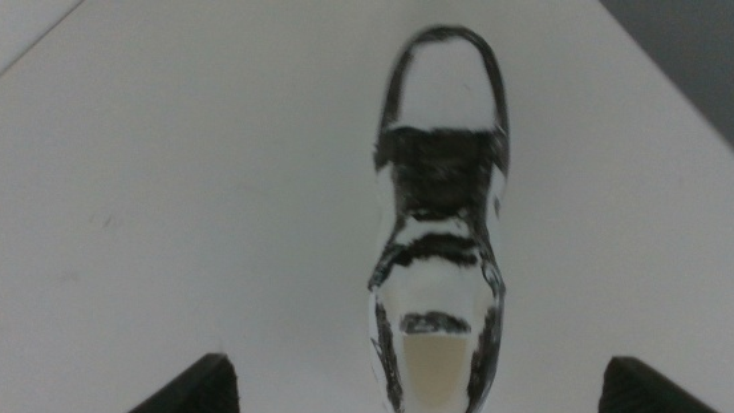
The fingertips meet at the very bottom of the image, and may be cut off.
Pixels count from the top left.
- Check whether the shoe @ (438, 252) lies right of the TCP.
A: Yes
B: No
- A
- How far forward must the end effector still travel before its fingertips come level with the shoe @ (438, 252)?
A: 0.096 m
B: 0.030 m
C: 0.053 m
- A
